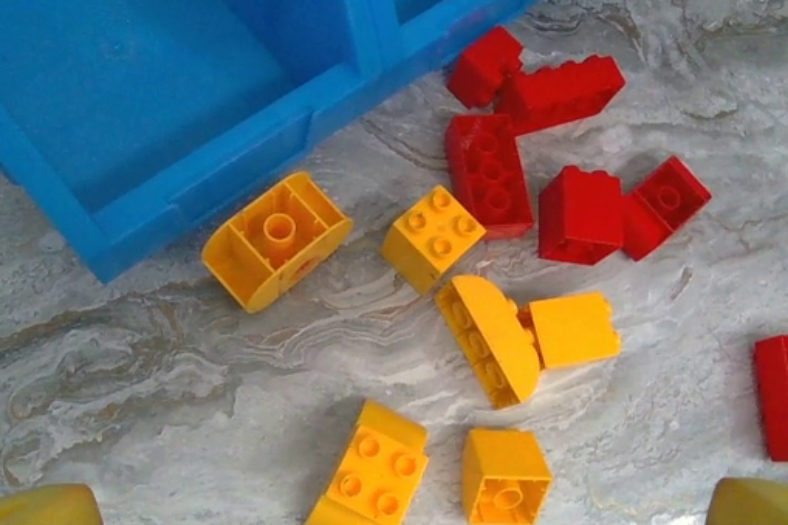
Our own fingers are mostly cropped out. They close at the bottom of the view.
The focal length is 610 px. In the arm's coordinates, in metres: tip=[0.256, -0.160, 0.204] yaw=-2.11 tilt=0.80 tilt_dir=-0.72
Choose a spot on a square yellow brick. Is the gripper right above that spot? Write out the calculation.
Square yellow brick: pixel (437, 231)
Going straight down, the gripper lands at: (327, 506)
Error right in the image ≈ 0.045 m
Error up in the image ≈ 0.118 m
Image right, in the arm's axes = (cos(yaw), sin(yaw)) = (cos(-2.11), sin(-2.11)) = (-0.513, -0.858)
Image up, in the arm's axes = (-sin(yaw), cos(yaw)) = (0.858, -0.513)
Move = error right * image right + error up * image up = 0.045 * (-0.513, -0.858) + 0.118 * (0.858, -0.513) = (0.078, -0.099) m
Goal = tip + move = (0.256, -0.160) + (0.078, -0.099) = (0.334, -0.259) m
Distance to move = sqrt(0.078^2 + (-0.099)^2) = 0.126 m
Lined up (within 0.02 m)? 0.126 >= 0.02, so no
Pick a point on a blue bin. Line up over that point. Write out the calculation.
Blue bin: pixel (144, 65)
Going straight down, the gripper lands at: (327, 506)
Error right in the image ≈ -0.100 m
Error up in the image ≈ 0.214 m
Image right, in the arm's axes = (cos(yaw), sin(yaw)) = (cos(-2.11), sin(-2.11)) = (-0.513, -0.858)
Image up, in the arm's axes = (-sin(yaw), cos(yaw)) = (0.858, -0.513)
Move = error right * image right + error up * image up = -0.100 * (-0.513, -0.858) + 0.214 * (0.858, -0.513) = (0.235, -0.024) m
Goal = tip + move = (0.256, -0.160) + (0.235, -0.024) = (0.491, -0.184) m
Distance to move = sqrt(0.235^2 + (-0.024)^2) = 0.236 m
Lined up already (within 0.02 m)? 0.236 >= 0.02, so no
